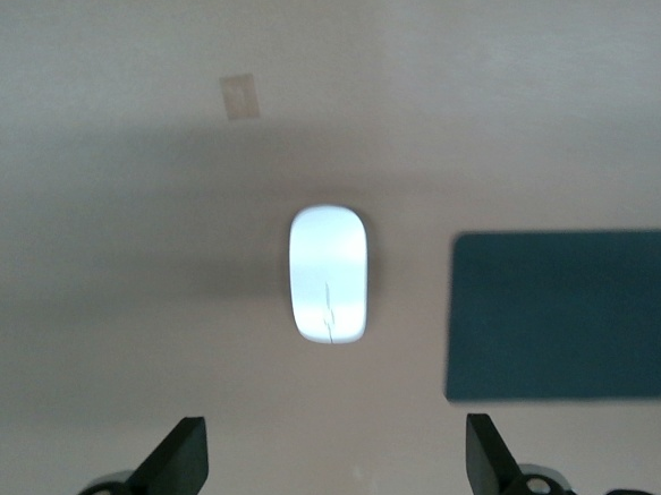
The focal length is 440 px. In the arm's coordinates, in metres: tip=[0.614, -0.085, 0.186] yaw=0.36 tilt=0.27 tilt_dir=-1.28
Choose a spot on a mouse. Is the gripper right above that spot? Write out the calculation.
Mouse: pixel (330, 274)
Where the gripper would land: (356, 253)
Gap right in the picture ≈ -0.022 m
Gap up in the picture ≈ -0.018 m
Picture right, in the arm's axes = (cos(yaw), sin(yaw)) = (cos(0.36), sin(0.36)) = (0.936, 0.352)
Picture up, in the arm's axes = (-sin(yaw), cos(yaw)) = (-0.352, 0.936)
Move = gap right × picture right + gap up × picture up = -0.022 × (0.936, 0.352) + (-0.018) × (-0.352, 0.936) = (-0.014, -0.025) m
Goal = tip + move = (0.614, -0.085) + (-0.014, -0.025) = (0.600, -0.110) m
Length of the move = √((-0.014)² + (-0.025)²) = 0.029 m
Lined up (within 0.02 m)? 0.029 ≥ 0.02, so no
